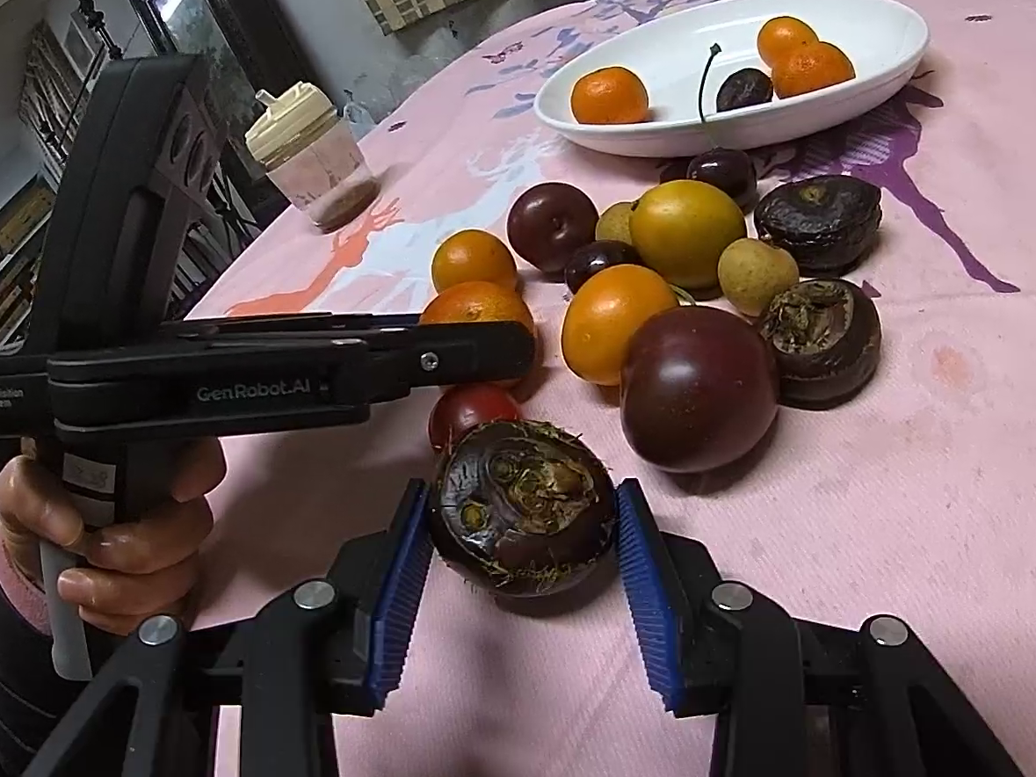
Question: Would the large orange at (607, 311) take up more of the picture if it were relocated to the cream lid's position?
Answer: No.

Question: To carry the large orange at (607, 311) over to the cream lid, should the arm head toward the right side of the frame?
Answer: No.

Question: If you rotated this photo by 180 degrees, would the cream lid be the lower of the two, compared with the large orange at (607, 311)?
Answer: Yes.

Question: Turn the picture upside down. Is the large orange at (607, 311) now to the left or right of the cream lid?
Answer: Left.

